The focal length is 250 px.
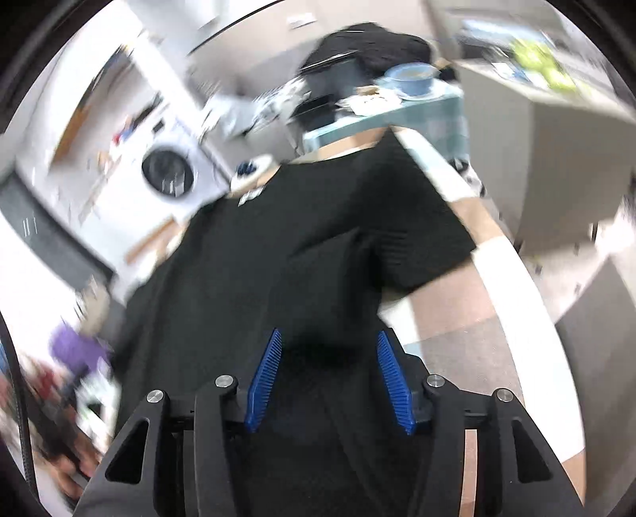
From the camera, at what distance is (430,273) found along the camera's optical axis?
0.198 meters

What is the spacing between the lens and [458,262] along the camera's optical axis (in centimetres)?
19.3

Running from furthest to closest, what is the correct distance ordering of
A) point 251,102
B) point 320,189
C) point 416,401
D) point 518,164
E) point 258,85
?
1. point 258,85
2. point 251,102
3. point 518,164
4. point 320,189
5. point 416,401

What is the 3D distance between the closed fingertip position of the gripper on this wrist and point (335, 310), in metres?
0.032

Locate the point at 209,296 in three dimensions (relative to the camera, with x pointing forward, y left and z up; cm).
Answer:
(30.4, 16.1, -2.9)

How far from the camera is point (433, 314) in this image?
0.601ft

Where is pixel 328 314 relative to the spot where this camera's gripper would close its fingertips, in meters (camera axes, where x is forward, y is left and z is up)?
(0.029, 0.001, 0.011)

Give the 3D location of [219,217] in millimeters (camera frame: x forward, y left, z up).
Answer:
(420, 205, 109)

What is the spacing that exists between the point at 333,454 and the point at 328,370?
6.5cm

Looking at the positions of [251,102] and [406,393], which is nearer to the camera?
[406,393]

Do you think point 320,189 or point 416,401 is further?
point 320,189

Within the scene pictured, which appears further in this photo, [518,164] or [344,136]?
[344,136]

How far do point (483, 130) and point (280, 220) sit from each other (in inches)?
25.43

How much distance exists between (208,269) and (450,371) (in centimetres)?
34.3

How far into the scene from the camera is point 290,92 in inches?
44.89

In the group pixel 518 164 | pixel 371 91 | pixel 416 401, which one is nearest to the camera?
pixel 416 401

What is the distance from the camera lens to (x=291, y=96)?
44.85 inches

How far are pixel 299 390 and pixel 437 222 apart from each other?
18.8 centimetres

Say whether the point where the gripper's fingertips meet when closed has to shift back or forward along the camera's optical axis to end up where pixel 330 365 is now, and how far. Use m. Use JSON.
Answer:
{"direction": "forward", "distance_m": 0.047}

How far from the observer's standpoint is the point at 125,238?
7.331 ft

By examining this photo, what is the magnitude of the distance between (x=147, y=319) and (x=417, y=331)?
0.427 meters

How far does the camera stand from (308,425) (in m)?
0.157

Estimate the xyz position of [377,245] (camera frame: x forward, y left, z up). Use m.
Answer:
(0.208, -0.043, 0.025)

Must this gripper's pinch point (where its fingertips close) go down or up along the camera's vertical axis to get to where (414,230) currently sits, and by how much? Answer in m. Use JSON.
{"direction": "up", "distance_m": 0.077}

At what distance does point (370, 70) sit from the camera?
81.2cm

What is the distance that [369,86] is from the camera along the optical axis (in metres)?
0.706
